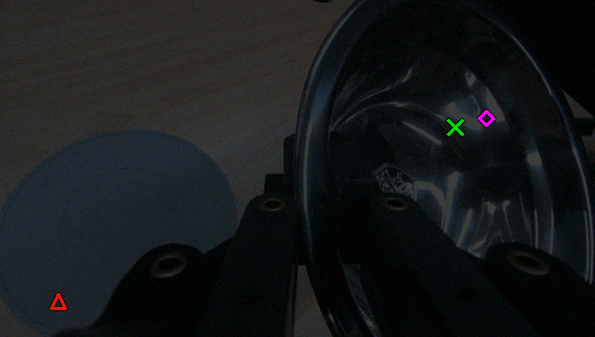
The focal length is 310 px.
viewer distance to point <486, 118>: 0.170 m
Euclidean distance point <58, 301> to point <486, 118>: 0.286 m
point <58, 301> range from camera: 0.196 m
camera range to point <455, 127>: 0.173 m
